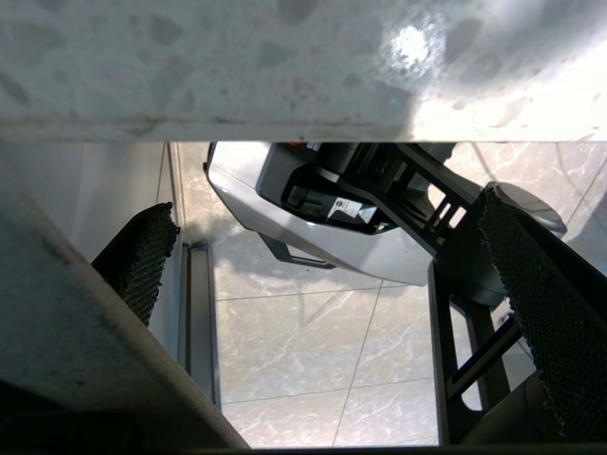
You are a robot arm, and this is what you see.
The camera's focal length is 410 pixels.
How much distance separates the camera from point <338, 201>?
Around 92.9 cm.
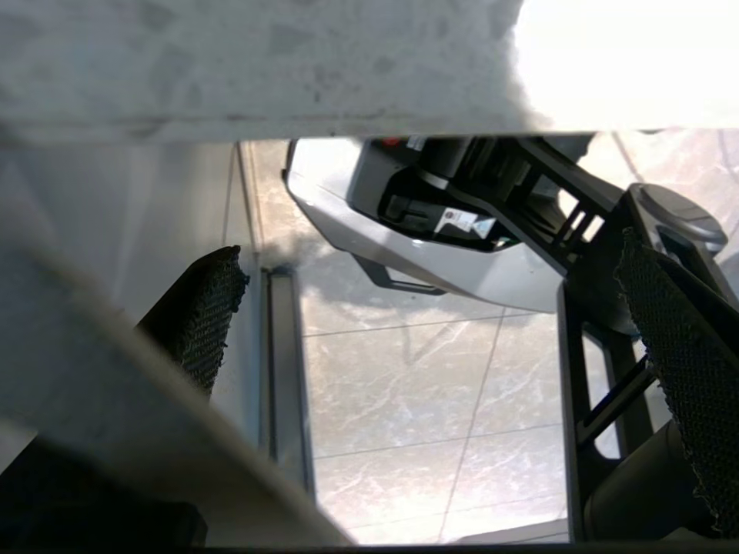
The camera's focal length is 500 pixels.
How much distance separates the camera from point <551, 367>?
Around 179.0 cm.
